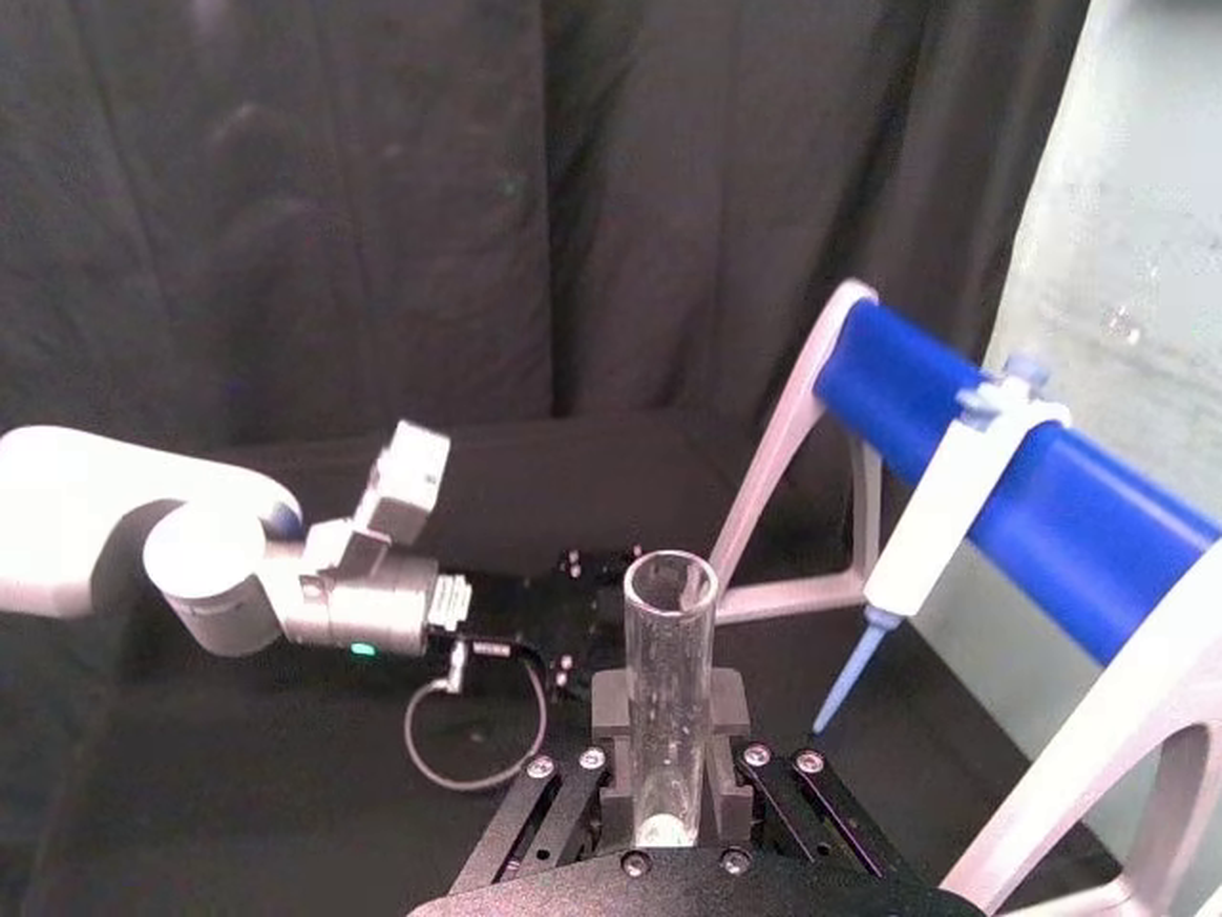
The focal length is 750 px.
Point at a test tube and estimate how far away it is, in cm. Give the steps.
Location: (669, 583)
Endpoints: (629, 698), (709, 698)
Size in the image = 709 - 629 = 80 px
True size: about 1.5 cm
Depth = focal length * true size / size in the image = 750 * 1.5 / 80 = 14.1 cm
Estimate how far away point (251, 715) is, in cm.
50.5
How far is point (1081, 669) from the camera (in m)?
0.808
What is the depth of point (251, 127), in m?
0.654
